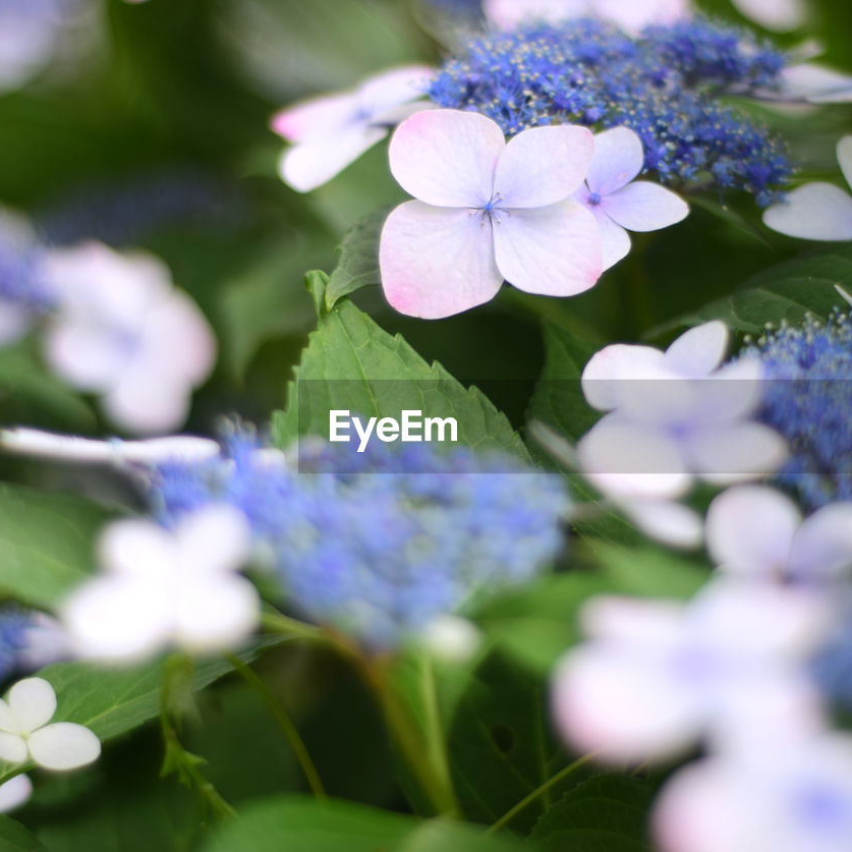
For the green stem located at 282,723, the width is 0.003 metres.
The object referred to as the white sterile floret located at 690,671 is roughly 0.040 metres long.
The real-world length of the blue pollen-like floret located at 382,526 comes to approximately 0.066 metres.
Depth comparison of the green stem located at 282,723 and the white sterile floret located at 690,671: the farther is the green stem.
